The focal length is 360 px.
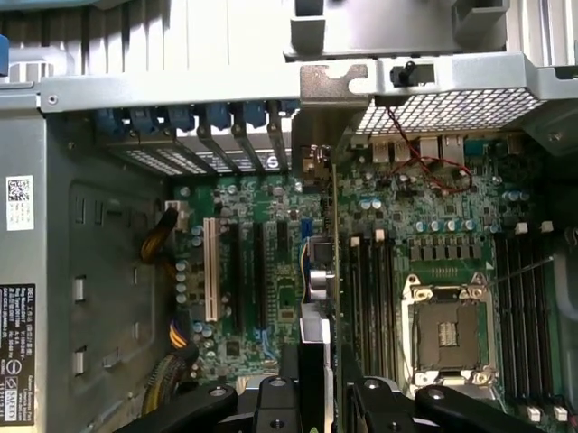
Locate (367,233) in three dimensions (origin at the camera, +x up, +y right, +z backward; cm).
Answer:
(-1.0, 6.4, -28.8)

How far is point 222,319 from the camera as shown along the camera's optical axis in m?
0.30

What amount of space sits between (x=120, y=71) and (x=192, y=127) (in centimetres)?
19.9

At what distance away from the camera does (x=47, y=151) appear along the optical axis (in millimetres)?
169

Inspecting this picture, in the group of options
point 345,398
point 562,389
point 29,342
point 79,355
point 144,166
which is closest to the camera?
point 345,398

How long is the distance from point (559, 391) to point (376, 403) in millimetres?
297

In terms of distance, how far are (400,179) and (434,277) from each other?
88 millimetres

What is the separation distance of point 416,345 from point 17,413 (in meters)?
0.27

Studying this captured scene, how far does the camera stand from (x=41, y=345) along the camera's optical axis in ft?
0.54

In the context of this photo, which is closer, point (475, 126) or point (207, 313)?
point (475, 126)

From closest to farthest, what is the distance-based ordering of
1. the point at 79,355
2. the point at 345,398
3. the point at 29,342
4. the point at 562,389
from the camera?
the point at 345,398 < the point at 29,342 < the point at 79,355 < the point at 562,389

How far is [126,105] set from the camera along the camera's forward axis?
0.16 metres

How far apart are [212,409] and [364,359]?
0.24 m

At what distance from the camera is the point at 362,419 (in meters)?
0.09

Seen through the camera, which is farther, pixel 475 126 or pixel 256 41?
pixel 256 41

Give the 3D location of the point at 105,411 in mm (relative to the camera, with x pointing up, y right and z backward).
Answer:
(-114, -109, -210)

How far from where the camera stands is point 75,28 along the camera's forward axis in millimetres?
343

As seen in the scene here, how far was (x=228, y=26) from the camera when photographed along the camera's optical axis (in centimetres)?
34.0

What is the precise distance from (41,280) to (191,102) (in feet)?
0.36

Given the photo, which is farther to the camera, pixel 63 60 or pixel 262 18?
pixel 262 18

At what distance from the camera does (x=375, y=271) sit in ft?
0.98

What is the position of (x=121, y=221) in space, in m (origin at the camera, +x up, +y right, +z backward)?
(0.000, -0.112, -0.237)

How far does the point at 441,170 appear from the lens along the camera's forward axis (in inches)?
11.91
